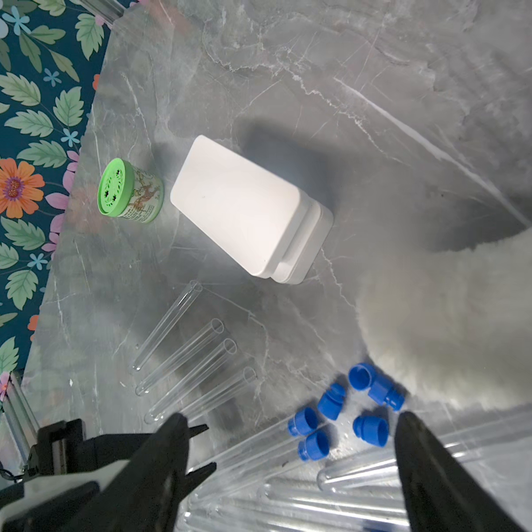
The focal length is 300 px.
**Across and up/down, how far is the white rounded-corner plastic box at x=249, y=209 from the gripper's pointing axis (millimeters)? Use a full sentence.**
In gripper coordinates, pointing the fingers straight at the white rounded-corner plastic box at x=249, y=209 calls for a shift of 26 millimeters to the left and 20 millimeters up.

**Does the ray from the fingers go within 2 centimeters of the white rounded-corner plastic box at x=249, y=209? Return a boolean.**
false

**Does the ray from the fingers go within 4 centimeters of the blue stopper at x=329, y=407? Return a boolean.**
false

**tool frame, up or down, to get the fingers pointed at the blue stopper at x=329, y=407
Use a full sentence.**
In the tool frame, the vertical direction toward the blue stopper at x=329, y=407 is down.

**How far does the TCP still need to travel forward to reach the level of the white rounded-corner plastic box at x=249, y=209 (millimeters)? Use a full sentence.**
The axial distance from the jaws to the white rounded-corner plastic box at x=249, y=209 is 150 millimeters.

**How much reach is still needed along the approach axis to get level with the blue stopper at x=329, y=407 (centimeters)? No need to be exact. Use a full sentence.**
The axial distance from the jaws to the blue stopper at x=329, y=407 is 8 centimeters.

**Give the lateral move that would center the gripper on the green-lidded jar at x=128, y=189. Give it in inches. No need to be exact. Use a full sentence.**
The arm's lateral step to align the jaws with the green-lidded jar at x=128, y=189 is 7 inches to the left.

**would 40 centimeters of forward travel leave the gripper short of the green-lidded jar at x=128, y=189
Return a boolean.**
false

